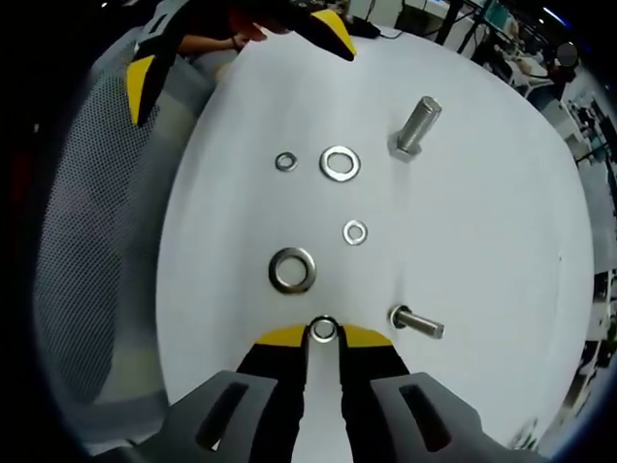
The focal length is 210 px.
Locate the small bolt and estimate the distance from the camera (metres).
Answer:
(416,322), 0.108 metres

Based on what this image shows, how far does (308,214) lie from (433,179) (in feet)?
0.405

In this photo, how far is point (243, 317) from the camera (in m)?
0.145

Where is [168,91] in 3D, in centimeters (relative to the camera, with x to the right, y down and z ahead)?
(-17.1, -16.9, 16.1)

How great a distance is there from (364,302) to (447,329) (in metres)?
0.088

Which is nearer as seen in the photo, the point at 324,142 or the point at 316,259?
the point at 316,259

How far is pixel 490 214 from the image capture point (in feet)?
0.519

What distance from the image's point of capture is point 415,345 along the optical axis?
0.136 metres

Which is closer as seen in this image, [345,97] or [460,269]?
[460,269]

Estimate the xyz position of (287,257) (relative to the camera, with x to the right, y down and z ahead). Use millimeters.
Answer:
(-16, 19, 152)

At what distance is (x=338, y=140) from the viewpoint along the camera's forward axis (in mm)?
175

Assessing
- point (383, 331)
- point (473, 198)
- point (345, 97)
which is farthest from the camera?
point (345, 97)

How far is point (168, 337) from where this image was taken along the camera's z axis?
14.0 centimetres

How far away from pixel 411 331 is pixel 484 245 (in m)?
0.117

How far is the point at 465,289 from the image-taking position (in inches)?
5.66

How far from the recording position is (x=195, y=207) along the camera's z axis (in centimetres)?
16.5

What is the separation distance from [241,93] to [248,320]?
239 mm

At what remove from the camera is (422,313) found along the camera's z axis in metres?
0.142
